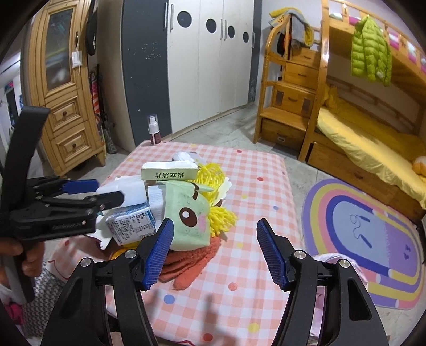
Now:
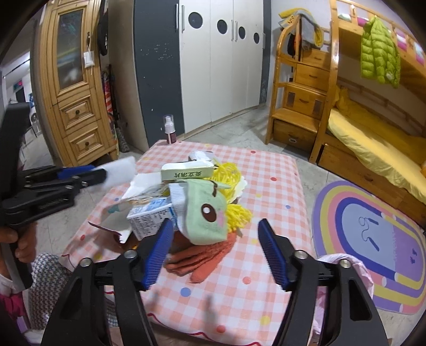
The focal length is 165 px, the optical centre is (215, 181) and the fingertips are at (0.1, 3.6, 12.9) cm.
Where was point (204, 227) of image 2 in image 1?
[183, 233]
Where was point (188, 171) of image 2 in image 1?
[170, 172]
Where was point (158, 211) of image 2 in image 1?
[136, 214]
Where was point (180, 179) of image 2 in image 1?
[160, 181]
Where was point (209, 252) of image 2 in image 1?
[191, 258]
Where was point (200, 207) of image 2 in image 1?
[178, 211]
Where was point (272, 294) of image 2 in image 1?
[260, 300]
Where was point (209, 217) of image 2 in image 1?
[188, 221]
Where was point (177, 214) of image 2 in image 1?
[155, 218]
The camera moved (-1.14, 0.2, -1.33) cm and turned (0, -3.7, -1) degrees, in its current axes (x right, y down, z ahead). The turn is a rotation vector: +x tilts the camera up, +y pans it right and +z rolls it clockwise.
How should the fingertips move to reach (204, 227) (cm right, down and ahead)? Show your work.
Match in image 1: (183, 233)
Lens distortion: too large to triangulate
Estimated depth ≈ 18.1 cm
Right of the camera ≈ -1.2 cm
Down from the camera ≈ 5.3 cm
Offset = (right, down, depth) - fingertips = (-1.2, 5.3, 18.1) - (0.1, 3.6, 12.9) = (-1.3, 1.7, 5.2) cm
Between the fingers? no
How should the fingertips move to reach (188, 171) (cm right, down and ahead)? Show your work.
Match in image 1: (170, 172)
Lens distortion: small
With the camera's turn undone = (170, 172) rotated by (0, 3.7, 1) degrees = (181, 171)
Parallax in x = 181 - 188 = -7 px, too small to triangulate
Estimated depth ≈ 22.9 cm
Right of the camera = (x - centre x) * depth / focal length = (188 - 215) * 22.9 / 165 = -3.7 cm
Down from the camera = (y - centre y) * depth / focal length = (171 - 181) * 22.9 / 165 = -1.4 cm
Offset = (right, down, depth) - fingertips = (-3.7, -1.4, 22.9) - (0.1, 3.6, 12.9) = (-3.8, -5.0, 10.0) cm
Between the fingers? no
